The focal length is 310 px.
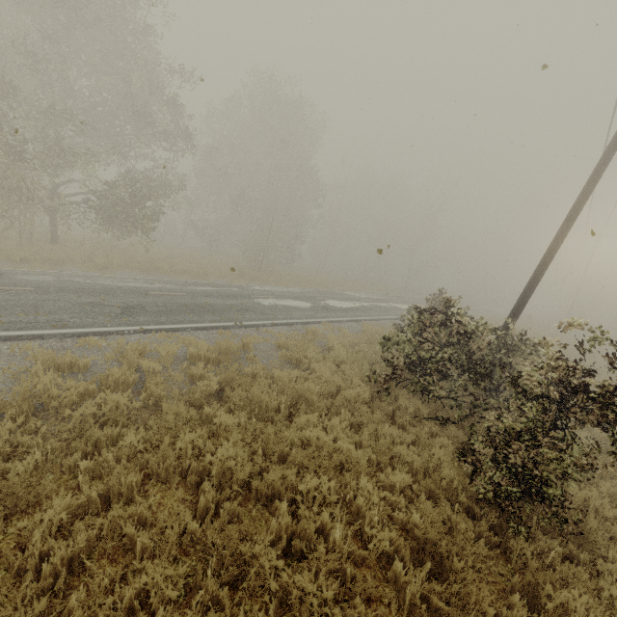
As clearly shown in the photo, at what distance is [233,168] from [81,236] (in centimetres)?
1337

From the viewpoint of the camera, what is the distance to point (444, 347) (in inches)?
301

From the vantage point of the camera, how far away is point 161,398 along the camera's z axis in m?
6.02

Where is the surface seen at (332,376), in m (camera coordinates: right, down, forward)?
(0.65, 1.86, 8.45)

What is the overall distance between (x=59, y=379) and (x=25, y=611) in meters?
3.29

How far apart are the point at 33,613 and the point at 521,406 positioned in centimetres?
611

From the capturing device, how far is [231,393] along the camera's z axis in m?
6.43

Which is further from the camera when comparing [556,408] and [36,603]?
[556,408]

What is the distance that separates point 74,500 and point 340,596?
10.7 feet

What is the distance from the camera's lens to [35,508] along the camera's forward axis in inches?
145

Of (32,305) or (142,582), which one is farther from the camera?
(32,305)

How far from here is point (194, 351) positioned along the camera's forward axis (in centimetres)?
786

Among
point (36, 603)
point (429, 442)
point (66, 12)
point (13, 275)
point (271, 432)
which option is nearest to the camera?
point (36, 603)

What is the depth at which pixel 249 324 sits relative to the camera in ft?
38.1

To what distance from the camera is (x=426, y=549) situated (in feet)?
12.9

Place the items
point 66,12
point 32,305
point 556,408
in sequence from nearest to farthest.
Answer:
point 556,408
point 32,305
point 66,12

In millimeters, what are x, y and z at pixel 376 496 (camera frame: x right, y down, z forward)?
(1034, 2851, 4691)

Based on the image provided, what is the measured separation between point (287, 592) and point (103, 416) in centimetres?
406

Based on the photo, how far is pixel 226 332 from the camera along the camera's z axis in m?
10.3

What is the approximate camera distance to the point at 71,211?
16.1 m

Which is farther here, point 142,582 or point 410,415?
point 410,415
